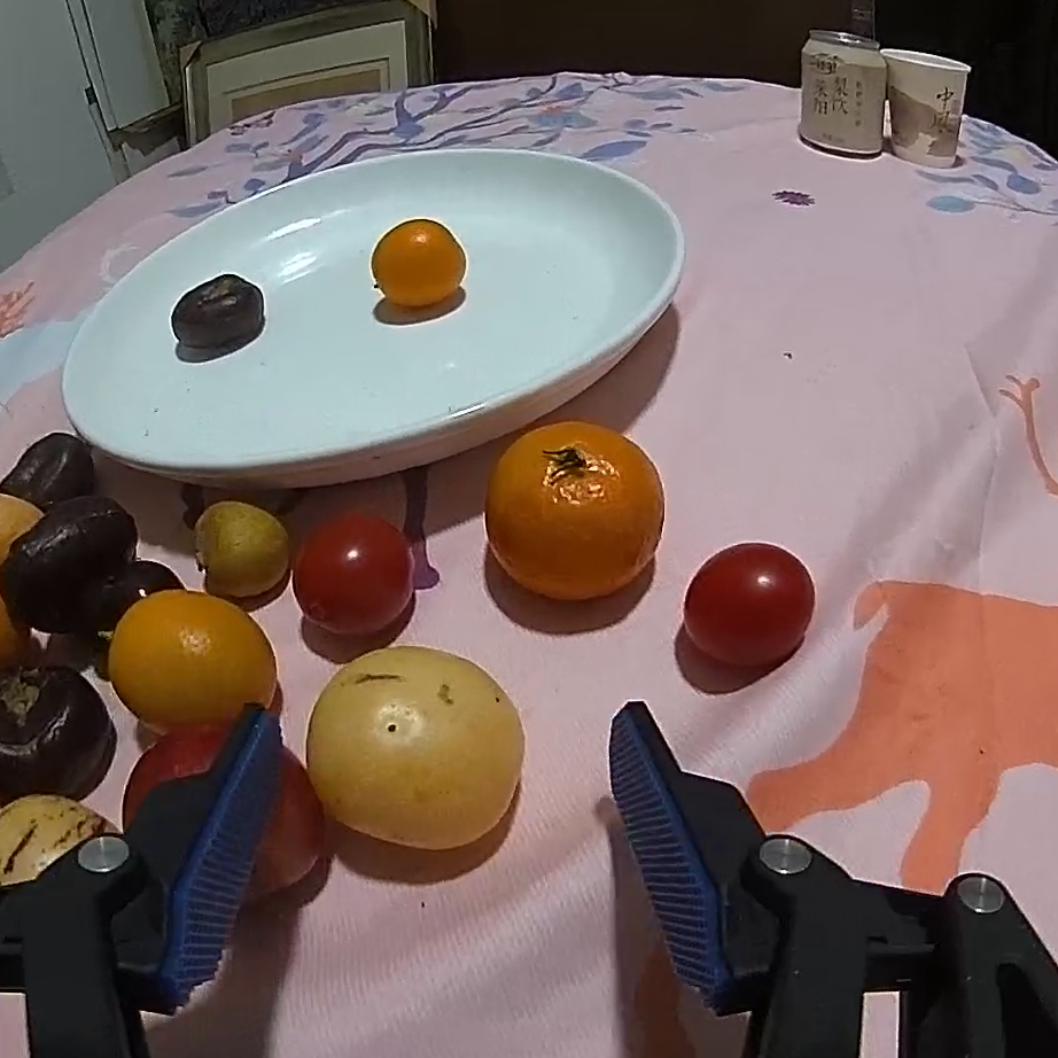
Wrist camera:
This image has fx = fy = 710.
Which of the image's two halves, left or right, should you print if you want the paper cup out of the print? Left
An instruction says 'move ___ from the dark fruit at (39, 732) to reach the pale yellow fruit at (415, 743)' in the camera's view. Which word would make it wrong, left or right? Left
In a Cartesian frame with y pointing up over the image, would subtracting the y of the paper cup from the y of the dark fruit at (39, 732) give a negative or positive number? Negative
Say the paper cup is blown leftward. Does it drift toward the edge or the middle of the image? The middle
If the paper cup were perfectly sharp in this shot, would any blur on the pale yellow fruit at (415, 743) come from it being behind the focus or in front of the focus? In front of the focus
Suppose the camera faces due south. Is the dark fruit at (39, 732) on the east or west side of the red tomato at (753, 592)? East
